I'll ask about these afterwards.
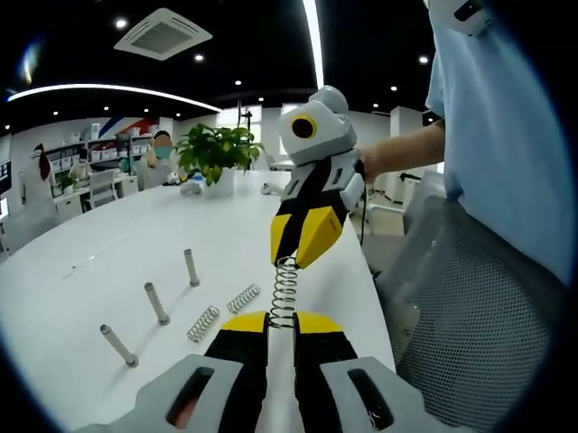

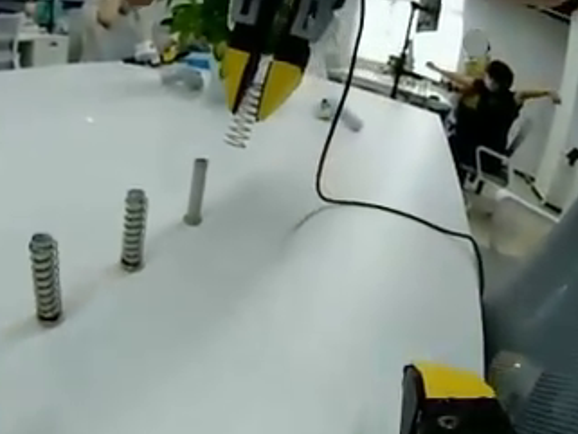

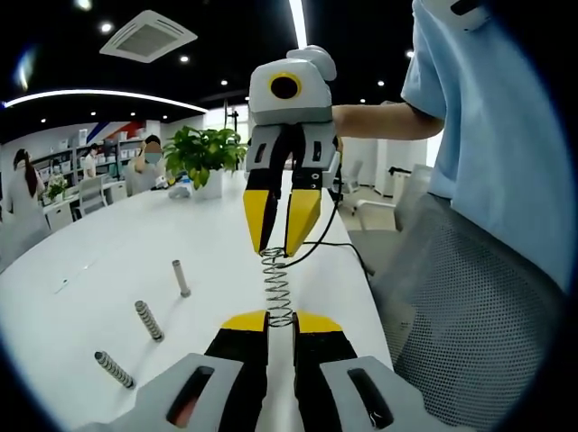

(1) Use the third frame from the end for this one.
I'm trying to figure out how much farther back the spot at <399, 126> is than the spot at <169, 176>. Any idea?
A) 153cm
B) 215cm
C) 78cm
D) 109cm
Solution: B
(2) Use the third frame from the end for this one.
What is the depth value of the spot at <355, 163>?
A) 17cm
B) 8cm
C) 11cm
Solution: A
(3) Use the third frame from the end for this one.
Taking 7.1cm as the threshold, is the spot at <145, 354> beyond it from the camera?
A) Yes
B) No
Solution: A
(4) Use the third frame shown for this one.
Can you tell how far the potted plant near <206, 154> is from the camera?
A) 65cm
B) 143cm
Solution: A
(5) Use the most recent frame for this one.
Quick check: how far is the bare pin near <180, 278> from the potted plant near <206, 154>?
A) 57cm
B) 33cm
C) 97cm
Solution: A
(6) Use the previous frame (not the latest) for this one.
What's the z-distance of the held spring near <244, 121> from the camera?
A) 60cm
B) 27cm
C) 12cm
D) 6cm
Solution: B
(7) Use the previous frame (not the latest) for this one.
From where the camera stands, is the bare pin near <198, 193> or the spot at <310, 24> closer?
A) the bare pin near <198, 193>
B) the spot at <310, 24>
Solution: B
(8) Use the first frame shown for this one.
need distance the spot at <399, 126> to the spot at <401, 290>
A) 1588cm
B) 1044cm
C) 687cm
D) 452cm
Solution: D
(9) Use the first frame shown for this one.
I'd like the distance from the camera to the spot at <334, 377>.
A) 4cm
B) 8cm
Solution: A
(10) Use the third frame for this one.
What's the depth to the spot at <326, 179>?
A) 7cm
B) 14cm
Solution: B
